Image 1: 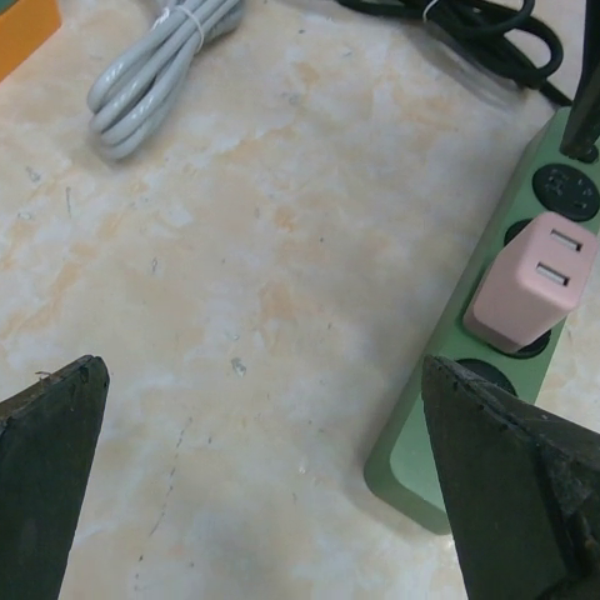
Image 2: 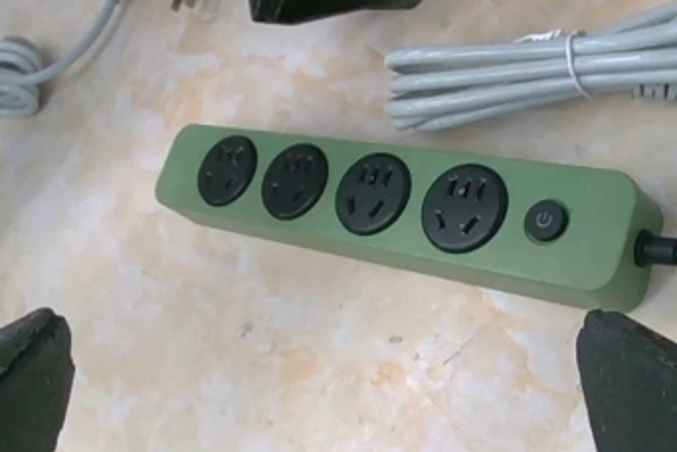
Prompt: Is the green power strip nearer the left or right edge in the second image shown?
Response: right

